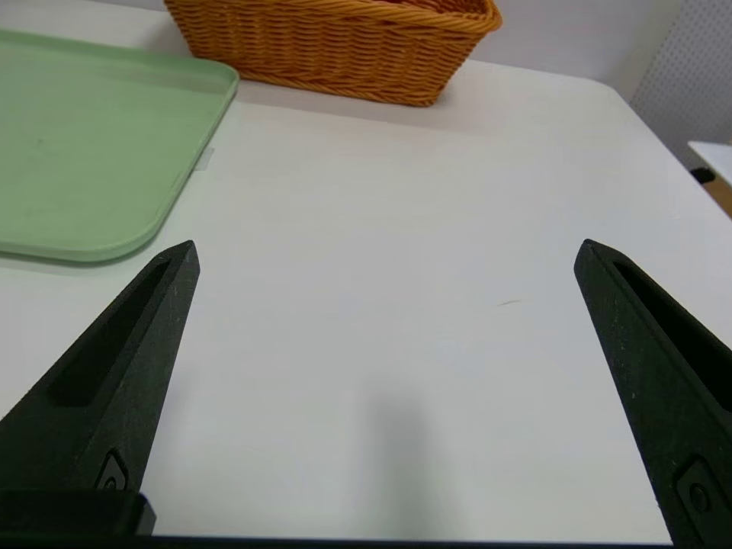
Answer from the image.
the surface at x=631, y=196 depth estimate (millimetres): 393
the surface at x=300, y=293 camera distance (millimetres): 247
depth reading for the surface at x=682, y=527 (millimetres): 85
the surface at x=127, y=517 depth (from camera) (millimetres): 58
